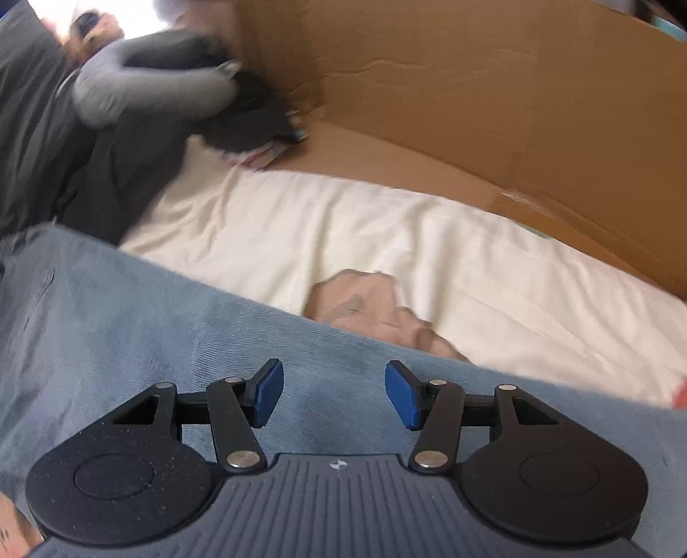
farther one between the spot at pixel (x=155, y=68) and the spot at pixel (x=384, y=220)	the spot at pixel (x=155, y=68)
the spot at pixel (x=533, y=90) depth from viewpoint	205 millimetres
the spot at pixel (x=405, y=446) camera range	153 millimetres
